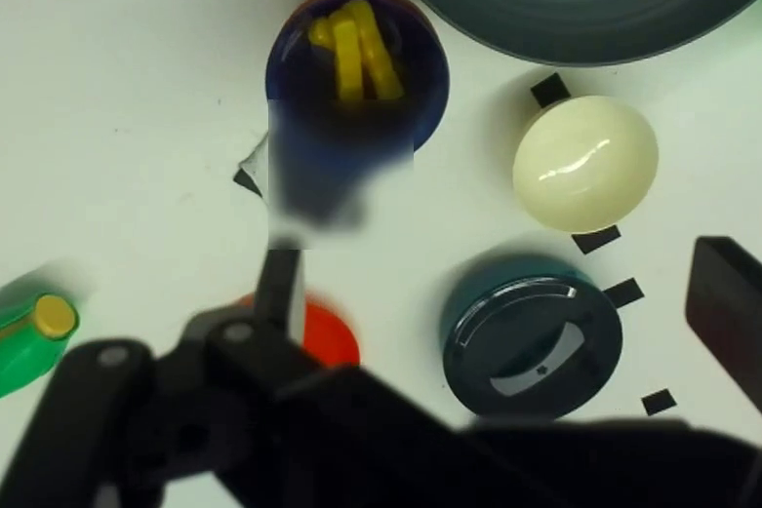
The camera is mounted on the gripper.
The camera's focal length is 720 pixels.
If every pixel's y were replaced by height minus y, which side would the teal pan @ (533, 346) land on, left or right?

right

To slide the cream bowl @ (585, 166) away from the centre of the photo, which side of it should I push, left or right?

left

